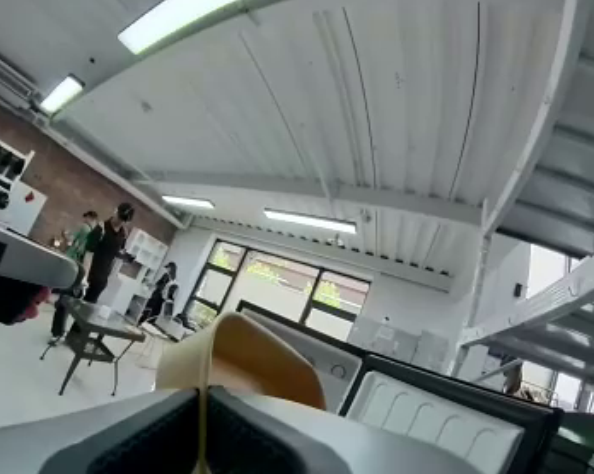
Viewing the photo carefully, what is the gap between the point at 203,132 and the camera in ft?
9.299

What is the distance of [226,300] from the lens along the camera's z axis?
418.1 centimetres

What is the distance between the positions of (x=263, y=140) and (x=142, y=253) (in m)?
3.024

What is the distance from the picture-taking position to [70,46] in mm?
1645

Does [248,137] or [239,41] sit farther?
[248,137]

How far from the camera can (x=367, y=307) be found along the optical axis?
4.231 m

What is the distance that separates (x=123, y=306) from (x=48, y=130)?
11.081 feet

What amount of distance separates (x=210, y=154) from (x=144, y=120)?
39.33 inches

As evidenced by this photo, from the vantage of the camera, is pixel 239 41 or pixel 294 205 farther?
pixel 294 205

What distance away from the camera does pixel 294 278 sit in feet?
14.577

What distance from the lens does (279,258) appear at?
4.631 m

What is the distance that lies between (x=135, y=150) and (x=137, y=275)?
7.292 feet

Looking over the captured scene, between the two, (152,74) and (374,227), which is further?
(374,227)

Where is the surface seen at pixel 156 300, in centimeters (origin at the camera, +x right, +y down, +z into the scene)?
(-227.9, 107.1, 372.7)

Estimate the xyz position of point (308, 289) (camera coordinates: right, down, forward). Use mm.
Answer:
(201, 855, 4347)

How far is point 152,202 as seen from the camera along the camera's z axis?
4177 millimetres

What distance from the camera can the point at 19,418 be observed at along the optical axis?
69.6 cm

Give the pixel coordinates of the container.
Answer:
(244,352)
